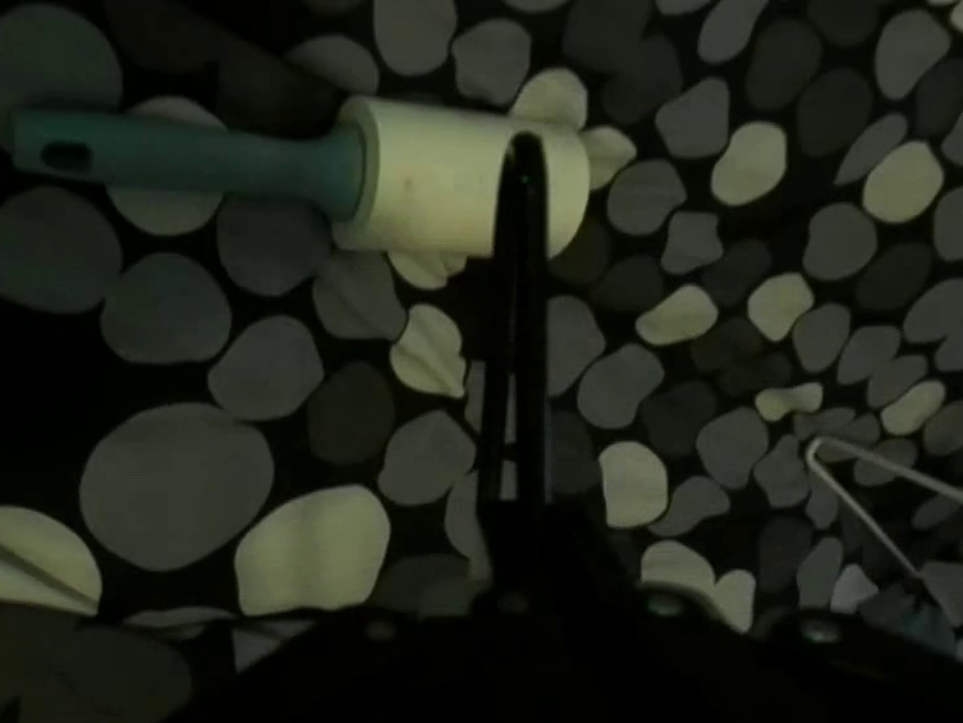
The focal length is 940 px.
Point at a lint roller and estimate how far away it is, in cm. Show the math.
Location: (394, 174)
Endpoints: (14, 154), (588, 186)
Size in pixels = sqrt((588 - 14)^2 + (186 - 154)^2) = 575 px
Actual size ≈ 23.3 cm
Distance from the camera = focal length * actual size / size in pixels = 940 * 23.3 / 575 = 38.1 cm
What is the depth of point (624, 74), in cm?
42.2
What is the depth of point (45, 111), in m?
0.34
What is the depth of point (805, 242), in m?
0.51
